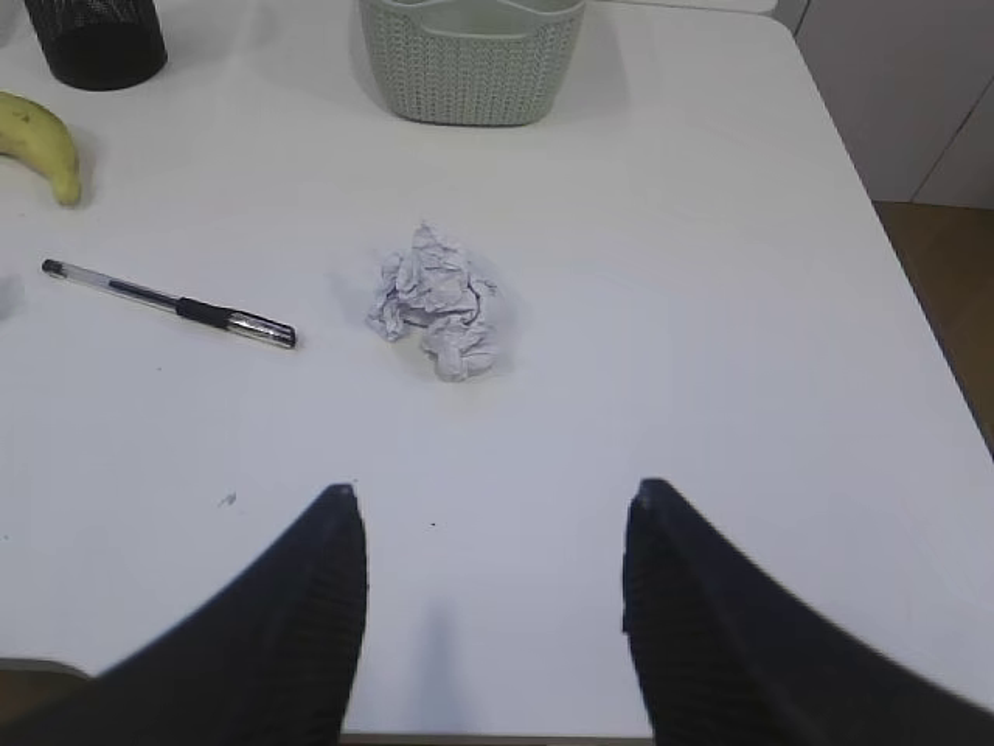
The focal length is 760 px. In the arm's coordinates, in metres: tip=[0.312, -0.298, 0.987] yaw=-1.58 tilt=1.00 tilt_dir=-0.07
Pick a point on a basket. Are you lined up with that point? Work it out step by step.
Basket: pixel (485, 62)
Spot straight below the gripper: (431, 705)
Offset right in the image ≈ 0.023 m
Offset up in the image ≈ 0.376 m
Image right, in the arm's axes = (cos(yaw), sin(yaw)) = (cos(-1.58), sin(-1.58)) = (-0.009, -1.000)
Image up, in the arm's axes = (-sin(yaw), cos(yaw)) = (1.000, -0.009)
Move = offset right × image right + offset up × image up = 0.023 × (-0.009, -1.000) + 0.376 × (1.000, -0.009) = (0.376, -0.026) m
Goal = tip + move = (0.312, -0.298) + (0.376, -0.026) = (0.688, -0.324) m
Length of the move = √(0.376² + (-0.026)²) = 0.377 m
Lined up (within 0.02 m)? 0.377 ≥ 0.02, so no
